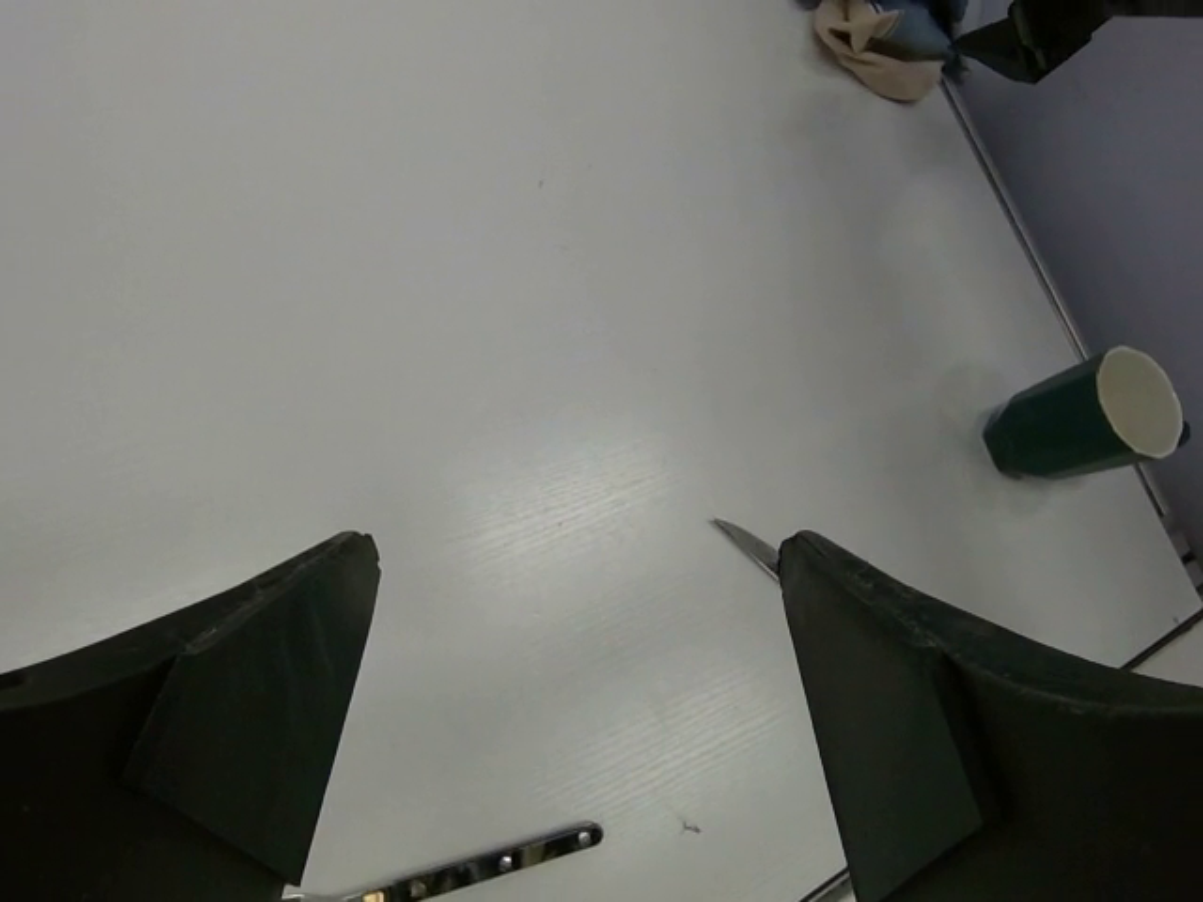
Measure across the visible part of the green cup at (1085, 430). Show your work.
Real span: about 7.7 cm
Opposite edges: (1060, 373), (1104, 471)
Apparent span = sqrt((1104 - 1060)^2 + (471 - 373)^2) = 107 px
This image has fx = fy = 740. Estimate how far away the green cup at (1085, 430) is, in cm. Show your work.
Depth = focal length * real span / apparent span = 740 * 7.7 / 107 = 53.3 cm
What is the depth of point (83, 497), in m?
0.364
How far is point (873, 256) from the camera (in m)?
0.609
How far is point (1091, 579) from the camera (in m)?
0.601
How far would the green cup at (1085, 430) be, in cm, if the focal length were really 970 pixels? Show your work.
Depth = focal length * real span / apparent span = 970 * 7.7 / 107 = 69.8 cm
